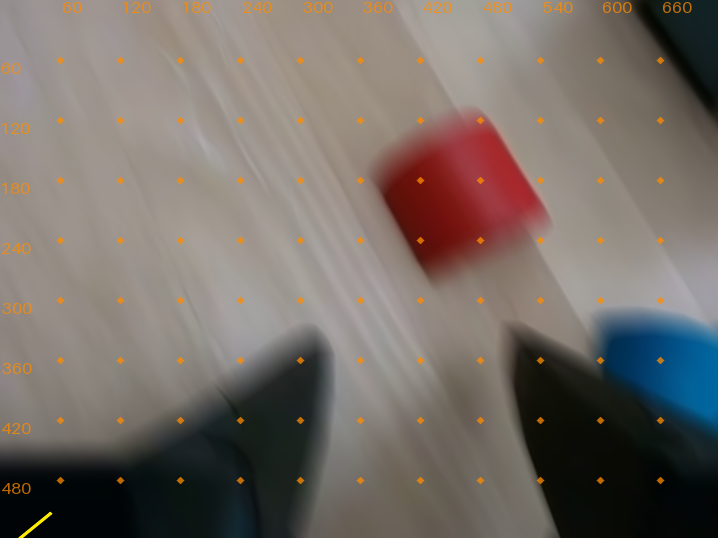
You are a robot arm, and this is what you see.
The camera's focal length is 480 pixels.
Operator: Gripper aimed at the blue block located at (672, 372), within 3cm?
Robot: no
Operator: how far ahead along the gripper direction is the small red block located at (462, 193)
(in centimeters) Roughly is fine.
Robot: roughly 2cm
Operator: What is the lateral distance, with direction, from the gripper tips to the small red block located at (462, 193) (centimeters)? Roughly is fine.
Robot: right by 1cm
